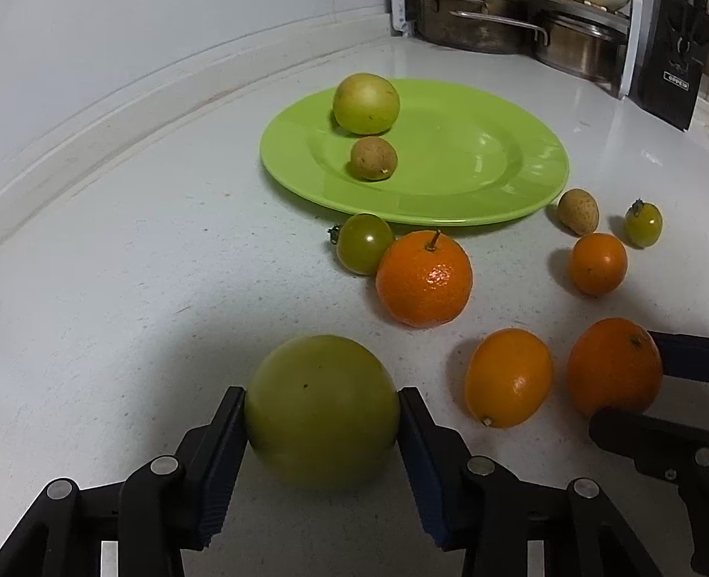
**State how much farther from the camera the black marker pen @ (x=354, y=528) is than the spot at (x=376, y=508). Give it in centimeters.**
Not in the image

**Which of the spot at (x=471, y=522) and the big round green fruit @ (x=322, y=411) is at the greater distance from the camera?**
The big round green fruit @ (x=322, y=411)

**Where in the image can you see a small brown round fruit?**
(x=373, y=157)

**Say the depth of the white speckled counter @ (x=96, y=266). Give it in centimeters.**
19.8 cm

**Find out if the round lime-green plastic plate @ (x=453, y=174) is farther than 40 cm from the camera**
No

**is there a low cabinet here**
No

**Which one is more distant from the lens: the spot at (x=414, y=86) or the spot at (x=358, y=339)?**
The spot at (x=414, y=86)

